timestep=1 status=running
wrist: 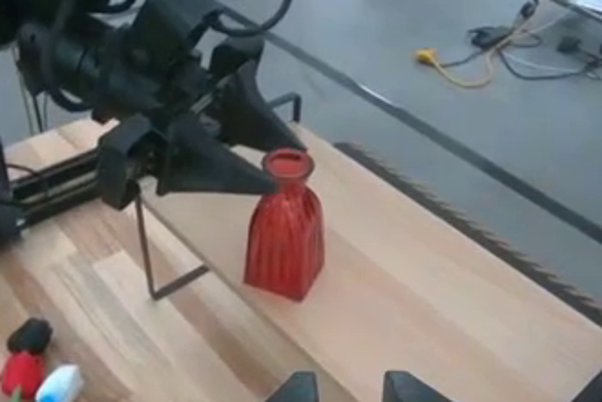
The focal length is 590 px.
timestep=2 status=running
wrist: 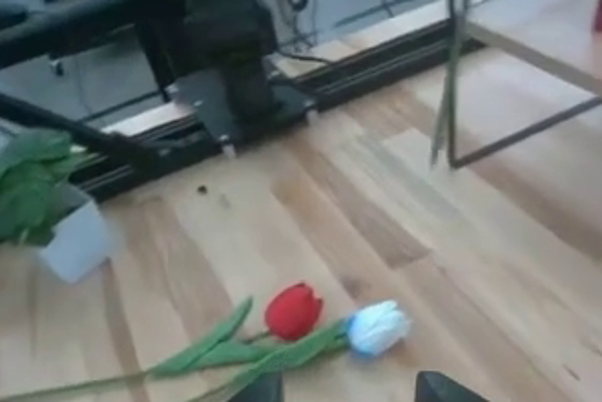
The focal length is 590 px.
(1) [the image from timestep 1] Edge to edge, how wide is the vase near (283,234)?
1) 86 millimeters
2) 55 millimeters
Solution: 2)
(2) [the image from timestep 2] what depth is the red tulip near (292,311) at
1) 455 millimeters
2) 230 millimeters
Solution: 1)
